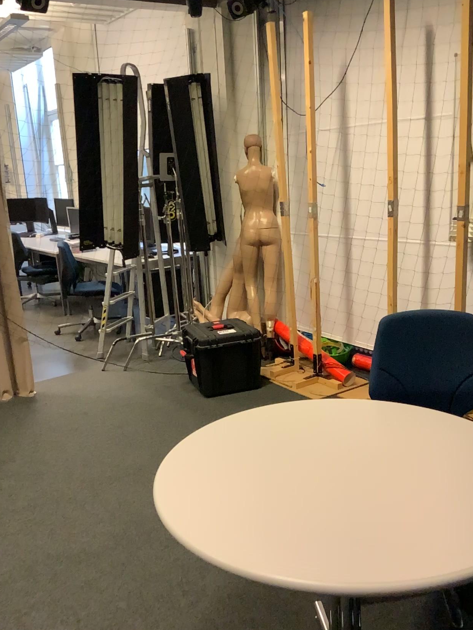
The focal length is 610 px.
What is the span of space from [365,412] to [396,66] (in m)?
2.64

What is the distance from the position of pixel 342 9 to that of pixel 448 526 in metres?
3.70

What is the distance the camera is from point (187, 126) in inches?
184

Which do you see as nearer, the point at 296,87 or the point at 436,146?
the point at 436,146

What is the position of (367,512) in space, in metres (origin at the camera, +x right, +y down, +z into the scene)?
(0.30, 0.45, 1.37)

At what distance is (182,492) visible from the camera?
4.97 feet

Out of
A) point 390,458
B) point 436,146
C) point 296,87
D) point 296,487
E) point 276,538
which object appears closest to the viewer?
point 276,538

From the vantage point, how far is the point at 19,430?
373cm

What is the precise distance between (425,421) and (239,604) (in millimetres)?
934

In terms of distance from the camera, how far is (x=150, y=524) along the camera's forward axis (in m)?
2.63

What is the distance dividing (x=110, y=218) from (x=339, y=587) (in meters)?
4.03

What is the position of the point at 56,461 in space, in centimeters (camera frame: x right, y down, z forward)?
(-98, 80, 328)

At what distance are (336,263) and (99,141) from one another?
6.58 ft

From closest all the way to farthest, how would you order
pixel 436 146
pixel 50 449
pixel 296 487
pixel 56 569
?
pixel 296 487 < pixel 56 569 < pixel 50 449 < pixel 436 146

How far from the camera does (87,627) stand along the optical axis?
2074mm

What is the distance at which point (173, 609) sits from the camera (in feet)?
6.98

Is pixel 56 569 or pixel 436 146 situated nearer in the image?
pixel 56 569

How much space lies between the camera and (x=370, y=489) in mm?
1474

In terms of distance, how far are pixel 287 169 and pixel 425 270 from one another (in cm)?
111

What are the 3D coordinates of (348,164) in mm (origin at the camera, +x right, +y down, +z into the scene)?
(763, -1034, 4183)

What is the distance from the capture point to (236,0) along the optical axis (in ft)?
14.2

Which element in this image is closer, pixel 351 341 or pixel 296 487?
pixel 296 487

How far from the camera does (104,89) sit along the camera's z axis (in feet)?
14.7
